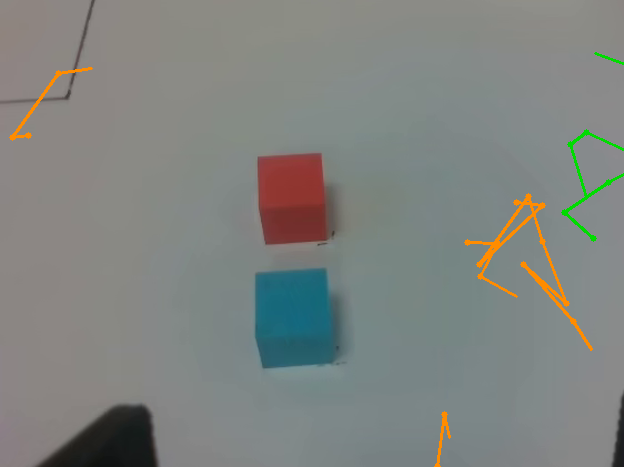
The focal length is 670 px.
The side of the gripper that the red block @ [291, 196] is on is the left.
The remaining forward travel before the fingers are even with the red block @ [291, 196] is 288 millimetres.
